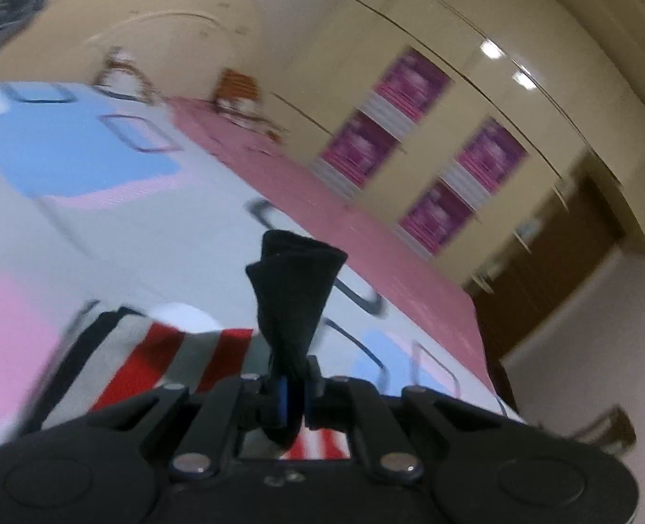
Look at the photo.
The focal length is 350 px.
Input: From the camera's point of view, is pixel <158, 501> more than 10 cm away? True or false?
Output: false
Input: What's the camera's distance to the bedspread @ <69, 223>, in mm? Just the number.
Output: 254
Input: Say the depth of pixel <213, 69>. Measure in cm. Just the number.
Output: 151.6
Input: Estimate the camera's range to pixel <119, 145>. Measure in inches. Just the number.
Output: 15.9
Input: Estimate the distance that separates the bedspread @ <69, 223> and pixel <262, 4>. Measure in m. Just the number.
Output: 1.746
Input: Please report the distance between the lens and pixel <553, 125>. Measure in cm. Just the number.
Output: 214.4
